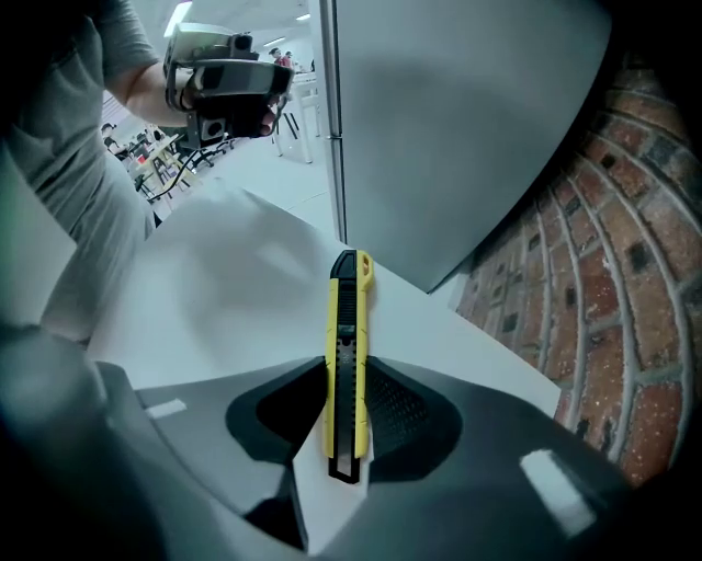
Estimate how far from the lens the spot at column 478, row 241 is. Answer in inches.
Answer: 16.6in
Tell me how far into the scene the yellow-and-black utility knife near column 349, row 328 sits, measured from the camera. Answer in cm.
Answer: 10.9cm
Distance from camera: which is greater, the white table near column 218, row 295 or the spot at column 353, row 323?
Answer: the white table near column 218, row 295
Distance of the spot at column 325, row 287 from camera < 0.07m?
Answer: no
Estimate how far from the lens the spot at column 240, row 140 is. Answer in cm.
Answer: 225.4cm
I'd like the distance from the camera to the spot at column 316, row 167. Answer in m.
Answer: 1.500m
